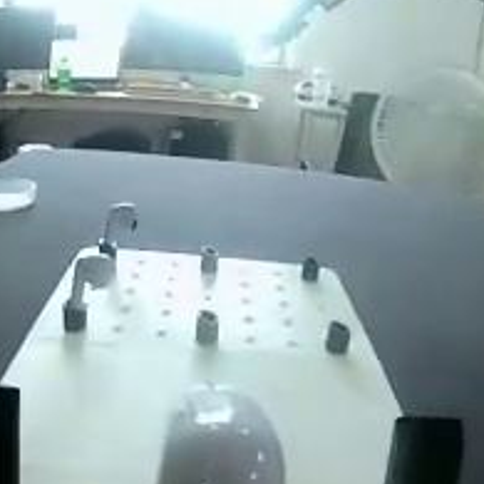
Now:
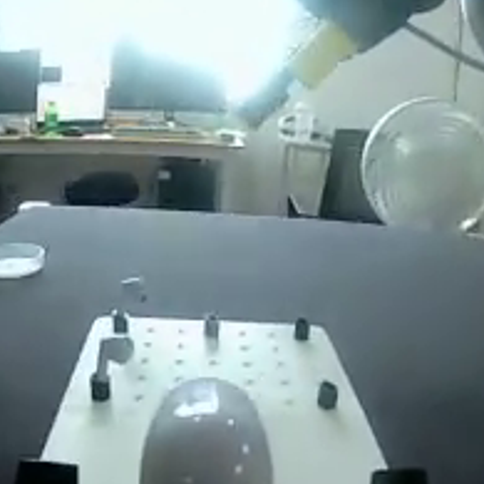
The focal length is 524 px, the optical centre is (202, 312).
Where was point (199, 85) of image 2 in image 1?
[217, 47]
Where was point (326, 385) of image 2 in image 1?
[336, 326]
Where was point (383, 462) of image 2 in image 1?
[403, 414]
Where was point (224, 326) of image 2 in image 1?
[223, 262]
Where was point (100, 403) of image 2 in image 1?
[73, 333]
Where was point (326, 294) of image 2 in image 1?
[338, 239]
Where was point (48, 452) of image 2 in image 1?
[6, 386]
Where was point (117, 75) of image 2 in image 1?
[134, 35]
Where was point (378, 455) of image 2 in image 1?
[396, 409]
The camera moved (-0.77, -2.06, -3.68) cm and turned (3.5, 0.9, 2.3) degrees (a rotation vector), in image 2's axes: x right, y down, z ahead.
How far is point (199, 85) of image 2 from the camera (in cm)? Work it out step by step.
Same point in image 1: (217, 47)
Lens distortion: too large to triangulate
Estimated depth ≈ 236.3 cm
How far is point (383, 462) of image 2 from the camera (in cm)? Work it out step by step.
Same point in image 1: (403, 414)
Lens distortion: too large to triangulate
Estimated depth ≈ 22.8 cm
